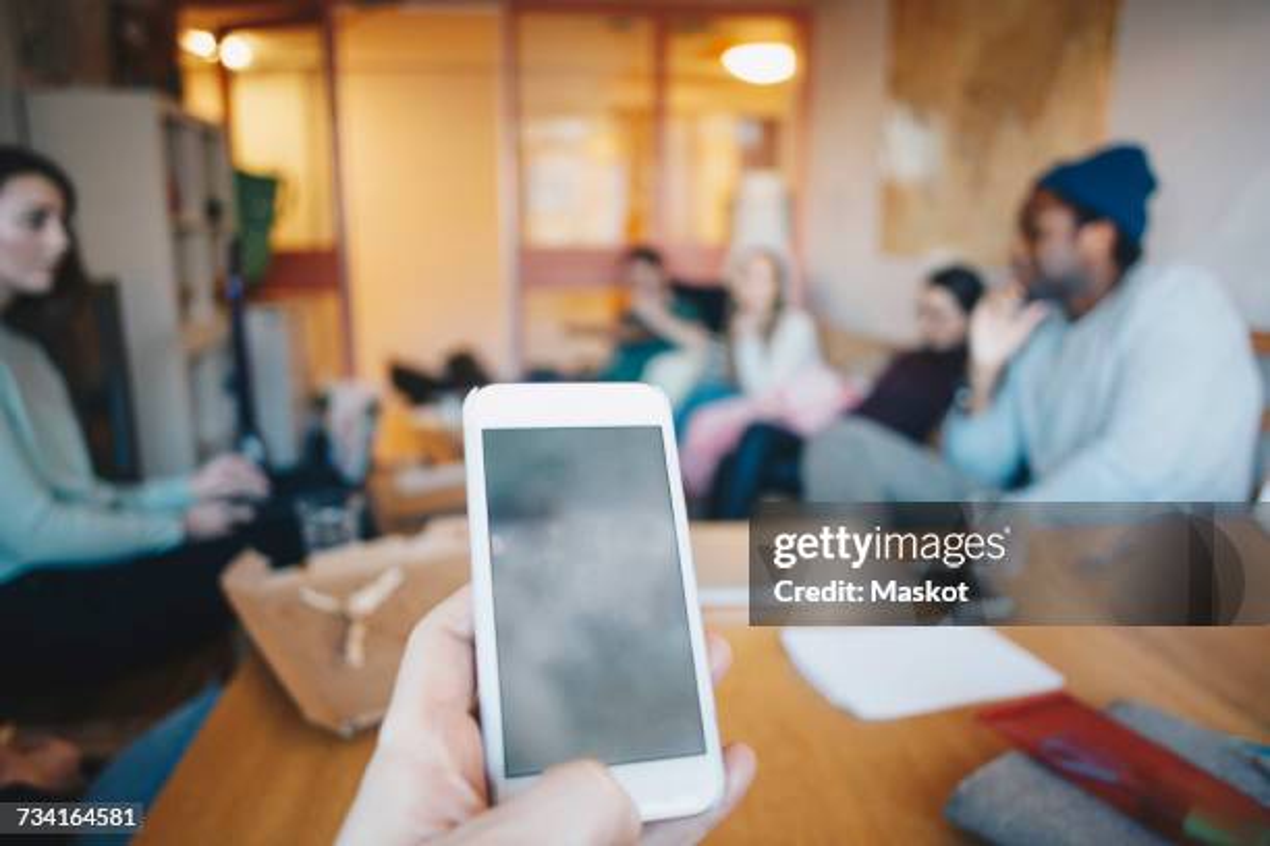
[request] Tell me how wide the white smartphone at (x=588, y=591) is. (in cm) No need to be exact.
[reply] About 7 centimeters.
[request] What's the camera depth reading for the white smartphone at (x=588, y=591)? (in cm) No need to be exact.
[reply] Roughly 31 centimeters from the viewpoint.
